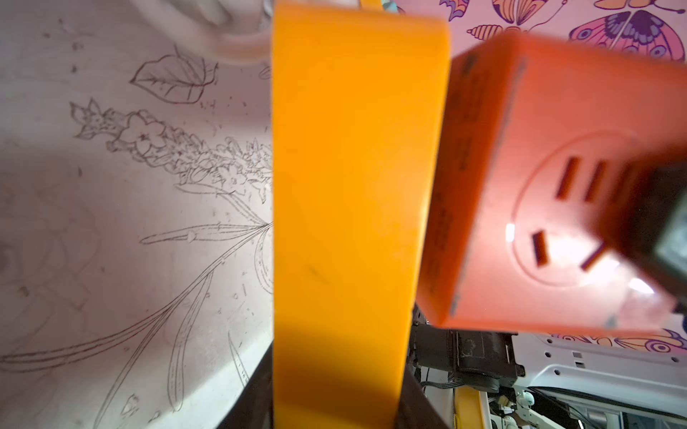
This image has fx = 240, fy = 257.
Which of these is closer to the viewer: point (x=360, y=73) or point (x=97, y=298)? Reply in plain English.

For point (x=360, y=73) versus point (x=97, y=298), closer to the camera is point (x=360, y=73).

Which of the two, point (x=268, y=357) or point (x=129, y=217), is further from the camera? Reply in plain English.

For point (x=268, y=357) versus point (x=129, y=217), the deeper object is point (x=129, y=217).

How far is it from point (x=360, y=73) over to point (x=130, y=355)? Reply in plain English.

Point (x=130, y=355) lies at a distance from point (x=360, y=73) of about 0.141 m.

